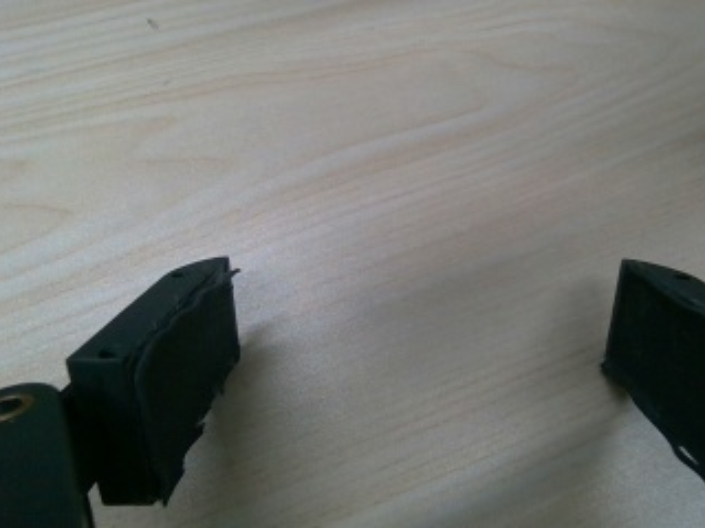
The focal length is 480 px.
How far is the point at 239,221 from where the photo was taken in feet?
0.407

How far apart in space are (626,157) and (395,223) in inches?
2.65

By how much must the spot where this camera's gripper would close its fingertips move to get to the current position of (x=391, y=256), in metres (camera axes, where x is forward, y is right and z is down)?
(0.004, -0.008, -0.009)

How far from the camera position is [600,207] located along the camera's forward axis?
0.120 meters

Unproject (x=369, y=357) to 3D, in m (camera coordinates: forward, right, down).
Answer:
(0.106, 0.004, 0.021)

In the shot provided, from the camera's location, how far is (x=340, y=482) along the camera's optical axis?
0.312ft

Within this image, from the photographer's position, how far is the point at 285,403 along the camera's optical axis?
103mm

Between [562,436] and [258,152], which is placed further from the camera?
[258,152]

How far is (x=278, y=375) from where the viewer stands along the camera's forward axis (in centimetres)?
10.6

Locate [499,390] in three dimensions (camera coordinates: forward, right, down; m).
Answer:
(0.101, 0.032, 0.027)

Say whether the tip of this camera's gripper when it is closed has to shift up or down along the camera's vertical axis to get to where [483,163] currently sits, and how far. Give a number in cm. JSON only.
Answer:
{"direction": "up", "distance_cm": 3.5}

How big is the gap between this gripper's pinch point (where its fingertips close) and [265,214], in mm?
46

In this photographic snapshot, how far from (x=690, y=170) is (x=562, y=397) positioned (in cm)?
7.5

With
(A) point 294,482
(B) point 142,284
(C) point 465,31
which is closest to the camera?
(A) point 294,482

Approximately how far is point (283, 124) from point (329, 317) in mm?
60

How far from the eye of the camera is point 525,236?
11.7 cm

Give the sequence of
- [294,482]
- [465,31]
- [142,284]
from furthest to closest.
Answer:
[465,31], [142,284], [294,482]

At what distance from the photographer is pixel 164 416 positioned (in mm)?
70

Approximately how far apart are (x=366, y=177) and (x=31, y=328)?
3.44 inches

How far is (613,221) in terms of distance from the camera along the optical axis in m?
0.118

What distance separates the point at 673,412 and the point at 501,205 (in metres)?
0.064

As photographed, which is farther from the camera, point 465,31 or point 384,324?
point 465,31

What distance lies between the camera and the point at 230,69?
14.9 centimetres

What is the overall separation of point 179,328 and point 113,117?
0.095 m

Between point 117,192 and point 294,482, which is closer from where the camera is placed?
point 294,482

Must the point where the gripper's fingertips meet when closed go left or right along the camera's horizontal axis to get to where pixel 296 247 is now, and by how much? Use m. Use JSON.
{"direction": "left", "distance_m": 0.031}

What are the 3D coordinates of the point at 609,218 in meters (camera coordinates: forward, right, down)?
(0.118, 0.066, -0.012)
